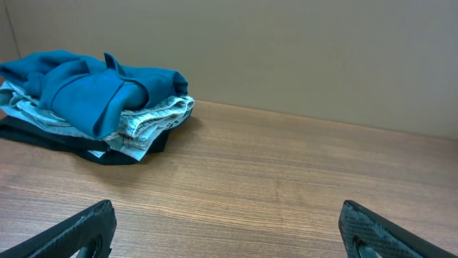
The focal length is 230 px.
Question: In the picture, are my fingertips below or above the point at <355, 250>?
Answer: above

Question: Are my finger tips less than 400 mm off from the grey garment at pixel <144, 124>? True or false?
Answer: true

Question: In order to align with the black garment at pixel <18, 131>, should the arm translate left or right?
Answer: left

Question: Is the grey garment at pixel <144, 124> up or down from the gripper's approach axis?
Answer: down

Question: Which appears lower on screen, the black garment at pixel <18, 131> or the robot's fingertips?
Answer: the robot's fingertips

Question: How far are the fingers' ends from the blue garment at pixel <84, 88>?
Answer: 310 mm

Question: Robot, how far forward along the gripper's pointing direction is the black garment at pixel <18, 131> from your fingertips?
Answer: 263 mm

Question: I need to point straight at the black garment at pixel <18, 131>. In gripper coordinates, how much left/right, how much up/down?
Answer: left by 344 mm, down by 95 mm

